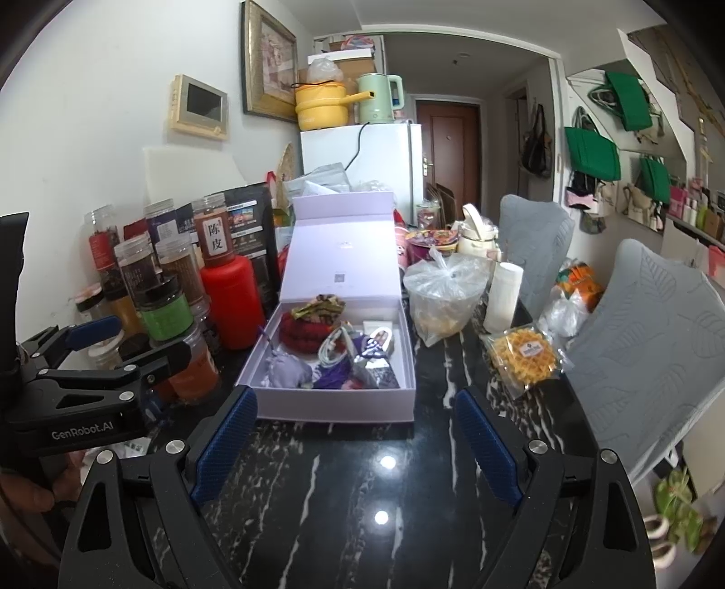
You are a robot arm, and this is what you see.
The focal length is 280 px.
In this picture, the white roll located at 507,277 is positioned, with respect to the white fridge located at 389,158, to the right.
To get to the spot where the tied plastic bag located at 447,289 is, the white fridge located at 389,158 should go, by the camera's axes, 1.2 centimetres right, 59.5 centimetres down and 59.8 centimetres back.
versus the white fridge located at 389,158, the white roll located at 507,277 in camera depth: closer
In image terms, the vertical direction the white roll located at 507,277 must move to reach the white fridge located at 389,158 is up.
